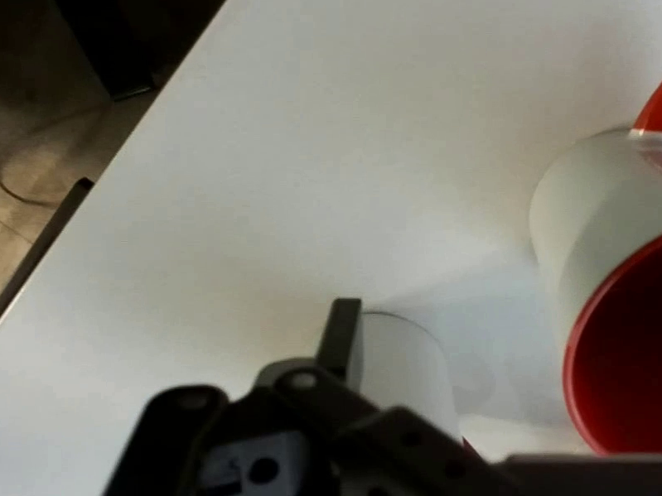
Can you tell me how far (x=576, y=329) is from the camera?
157mm

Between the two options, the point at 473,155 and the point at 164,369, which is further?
the point at 164,369

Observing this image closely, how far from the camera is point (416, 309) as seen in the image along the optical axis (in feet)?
0.942

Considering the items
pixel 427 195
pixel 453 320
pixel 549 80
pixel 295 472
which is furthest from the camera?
pixel 453 320

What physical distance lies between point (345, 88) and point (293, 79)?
2.1cm

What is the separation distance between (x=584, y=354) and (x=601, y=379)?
0.057 feet

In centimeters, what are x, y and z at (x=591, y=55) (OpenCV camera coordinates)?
(10.3, -7.7, 23.2)

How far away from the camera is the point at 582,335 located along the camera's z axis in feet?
0.518

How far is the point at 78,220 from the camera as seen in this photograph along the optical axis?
0.287 m

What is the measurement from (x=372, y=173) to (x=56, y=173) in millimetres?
1070

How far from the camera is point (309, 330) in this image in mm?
299

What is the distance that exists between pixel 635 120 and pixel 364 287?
5.48 inches

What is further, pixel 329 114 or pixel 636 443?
pixel 329 114

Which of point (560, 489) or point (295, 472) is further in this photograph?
point (295, 472)

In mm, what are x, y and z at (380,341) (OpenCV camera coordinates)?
(22, 41, 263)

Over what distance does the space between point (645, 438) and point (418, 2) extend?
17.5 cm

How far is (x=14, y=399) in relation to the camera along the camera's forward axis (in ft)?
1.098

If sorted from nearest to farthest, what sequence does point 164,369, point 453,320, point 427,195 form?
point 427,195
point 453,320
point 164,369

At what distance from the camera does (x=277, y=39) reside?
24.4 centimetres

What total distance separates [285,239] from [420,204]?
0.063 meters

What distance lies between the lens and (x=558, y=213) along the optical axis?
21.7cm

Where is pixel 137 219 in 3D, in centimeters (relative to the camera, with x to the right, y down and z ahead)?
(-8.4, -1.2, 28.3)

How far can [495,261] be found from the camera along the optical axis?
27.3cm
